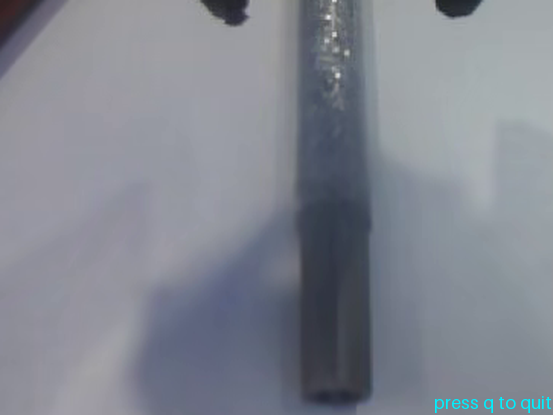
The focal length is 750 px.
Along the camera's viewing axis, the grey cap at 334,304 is 13 cm out.
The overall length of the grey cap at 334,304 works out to 4 cm.
